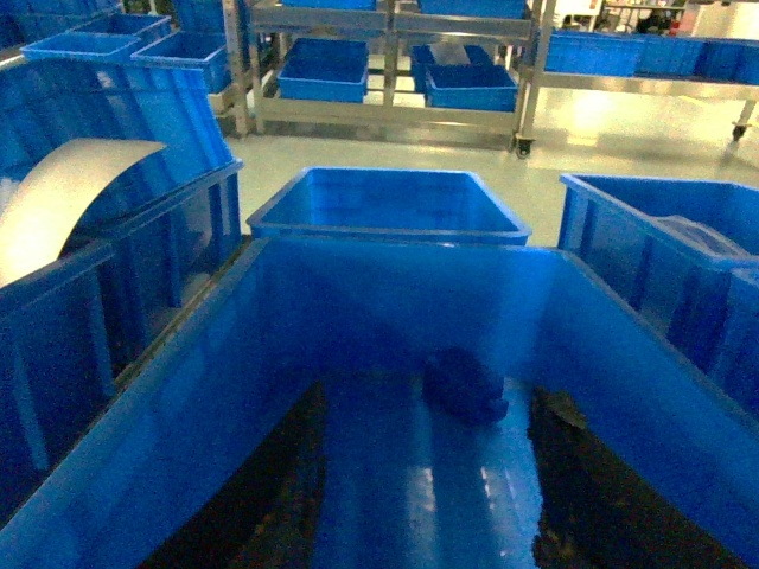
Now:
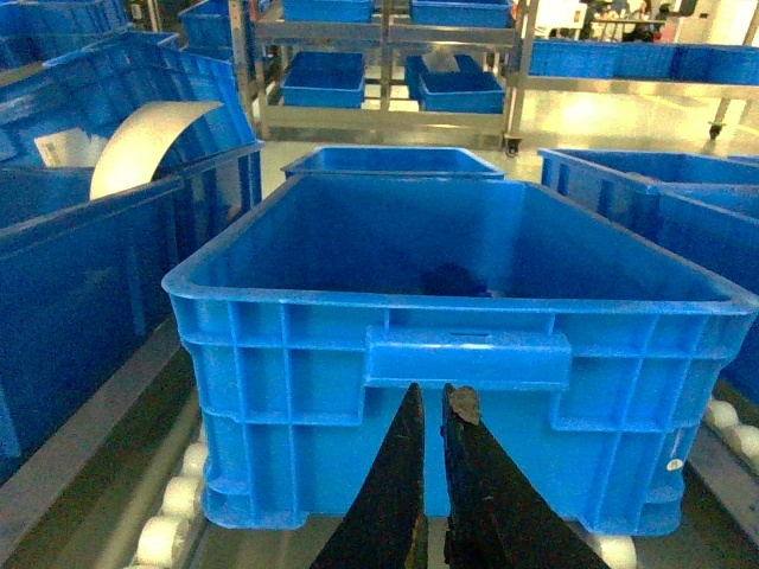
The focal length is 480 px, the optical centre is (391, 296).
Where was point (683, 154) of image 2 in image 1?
[725, 181]
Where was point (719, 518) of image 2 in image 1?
out of view
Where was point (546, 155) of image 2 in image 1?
[570, 185]
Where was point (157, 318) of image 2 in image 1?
[72, 432]
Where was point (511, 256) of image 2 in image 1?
[533, 342]
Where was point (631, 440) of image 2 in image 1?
out of view
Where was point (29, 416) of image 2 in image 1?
out of view
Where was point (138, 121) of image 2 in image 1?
[51, 169]
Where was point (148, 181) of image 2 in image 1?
[54, 260]
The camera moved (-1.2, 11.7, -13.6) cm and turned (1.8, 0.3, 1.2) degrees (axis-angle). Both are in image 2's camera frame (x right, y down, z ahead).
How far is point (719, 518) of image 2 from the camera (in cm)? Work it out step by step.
Same point in image 1: out of view, so can't triangulate
Estimated depth ≈ 31.5 cm
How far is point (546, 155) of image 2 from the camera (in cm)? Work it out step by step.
Same point in image 1: (570, 185)
Lens distortion: small
Corrected for the turn = (570, 185) rotated by (-1.8, -0.3, -1.2) degrees = (564, 197)
Shift in y = 197 - 155 = 42 px
Pixels from centre = 197 - 296 = -99 px
Depth = (focal length × move down - pixels from centre × move ahead) / shift = (480 × 11.7 - (-99) × (-13.6)) / 42 = (5616 - 1346.4) / 42 = 4269.6 / 42 = 101.7 cm
